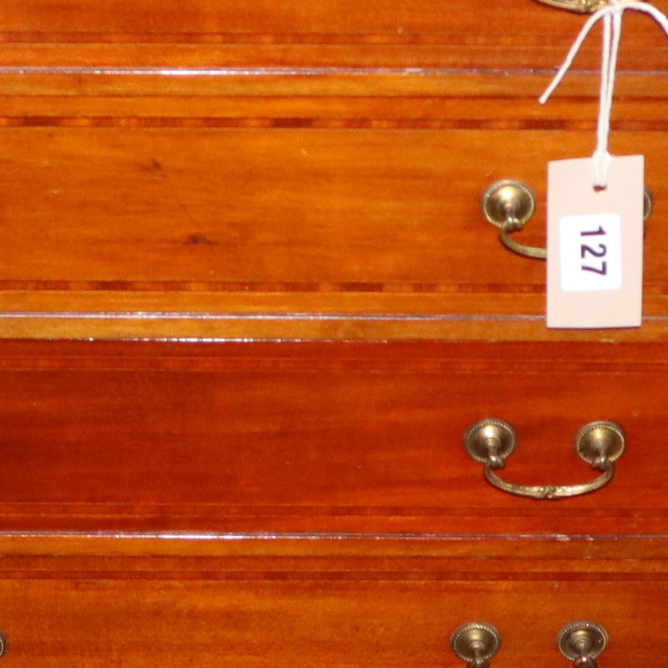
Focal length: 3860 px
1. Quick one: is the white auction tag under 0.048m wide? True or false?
true
